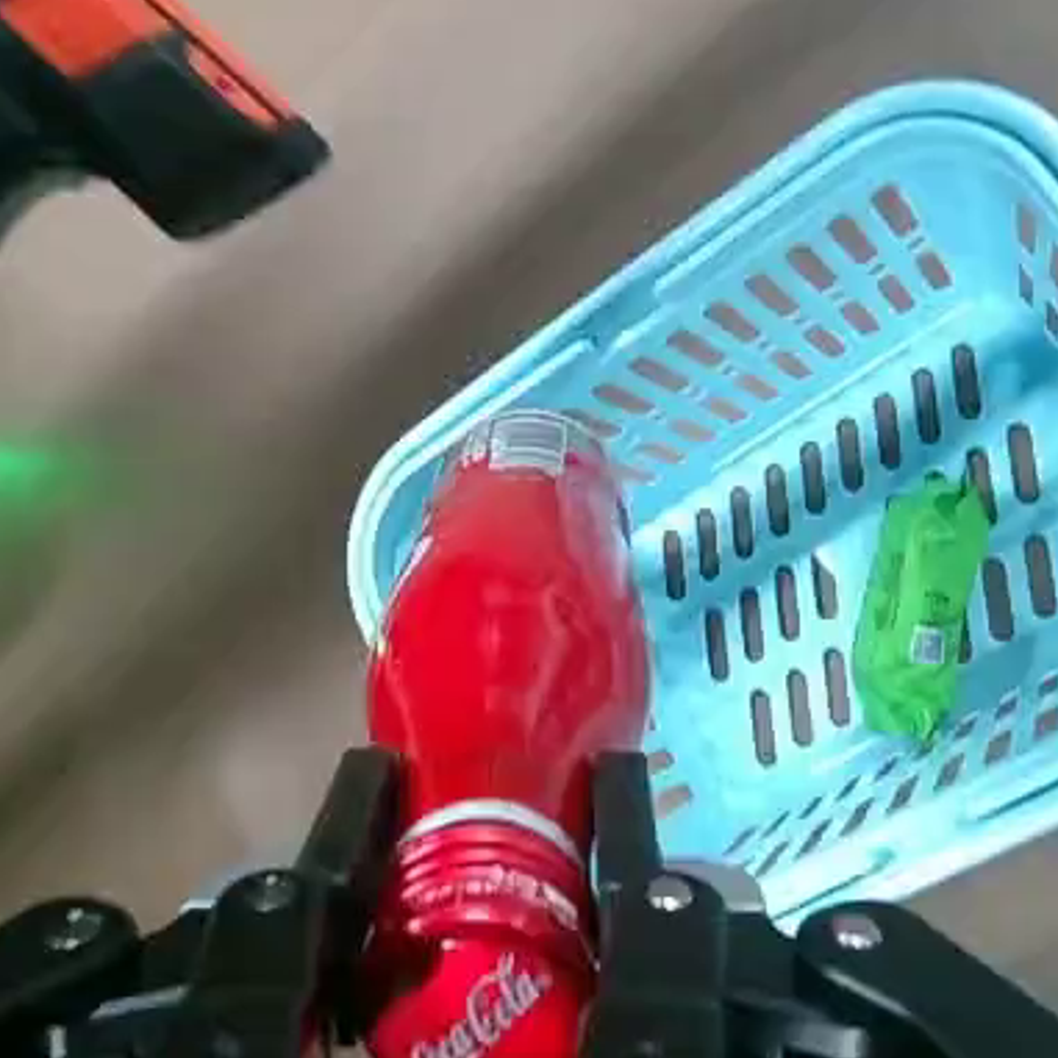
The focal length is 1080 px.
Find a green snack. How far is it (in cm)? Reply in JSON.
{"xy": [934, 529], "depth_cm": 46.7}
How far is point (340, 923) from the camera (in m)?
0.114
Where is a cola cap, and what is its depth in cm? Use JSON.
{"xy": [490, 1017], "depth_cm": 11.1}
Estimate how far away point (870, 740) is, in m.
0.511
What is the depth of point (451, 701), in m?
0.150
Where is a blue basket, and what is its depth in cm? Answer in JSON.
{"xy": [928, 292], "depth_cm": 50.1}
